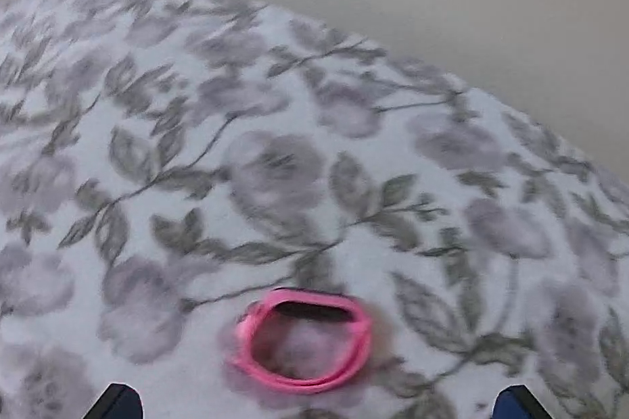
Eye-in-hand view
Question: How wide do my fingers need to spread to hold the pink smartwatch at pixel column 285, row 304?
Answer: 6.3 cm

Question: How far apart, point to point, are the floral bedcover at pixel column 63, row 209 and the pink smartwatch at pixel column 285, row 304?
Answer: 15.4 cm

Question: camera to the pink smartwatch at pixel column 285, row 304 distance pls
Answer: 20.2 cm

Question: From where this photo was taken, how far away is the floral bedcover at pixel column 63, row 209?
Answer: 22.5 cm

